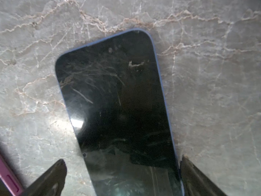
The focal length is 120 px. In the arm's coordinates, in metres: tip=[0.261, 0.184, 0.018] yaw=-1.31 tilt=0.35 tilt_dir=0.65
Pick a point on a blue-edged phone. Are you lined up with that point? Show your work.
Blue-edged phone: at (113, 105)
Going straight down, the gripper lands at: (120, 164)
Error right in the image: about -0.006 m
Error up in the image: about 0.045 m
Image right, in the arm's axes = (cos(yaw), sin(yaw)) = (cos(-1.31), sin(-1.31)) = (0.258, -0.966)
Image up, in the arm's axes = (-sin(yaw), cos(yaw)) = (0.966, 0.258)
Move = error right * image right + error up * image up = -0.006 * (0.258, -0.966) + 0.045 * (0.966, 0.258) = (0.042, 0.017) m
Target = tip + move = (0.261, 0.184) + (0.042, 0.017) = (0.303, 0.201) m
Length of the move = sqrt(0.042^2 + 0.017^2) = 0.045 m
Lined up (within 0.02 m)? 0.045 >= 0.02, so no
